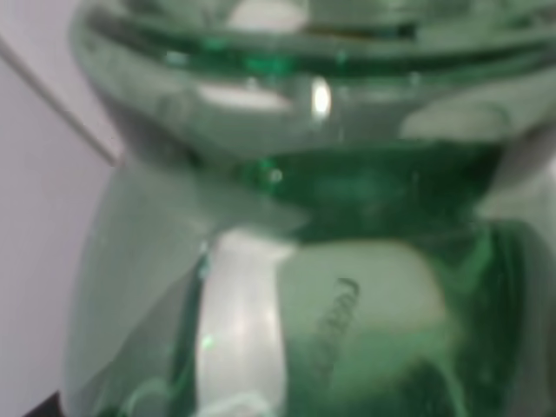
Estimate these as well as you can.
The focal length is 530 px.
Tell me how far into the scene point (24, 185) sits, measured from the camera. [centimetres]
28.5 cm
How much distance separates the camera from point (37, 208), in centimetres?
28.9 cm
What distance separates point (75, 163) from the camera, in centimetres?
30.7 cm
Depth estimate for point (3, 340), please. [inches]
10.7 in
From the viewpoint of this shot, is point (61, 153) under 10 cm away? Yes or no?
no
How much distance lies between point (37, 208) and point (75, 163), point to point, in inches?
1.3 in
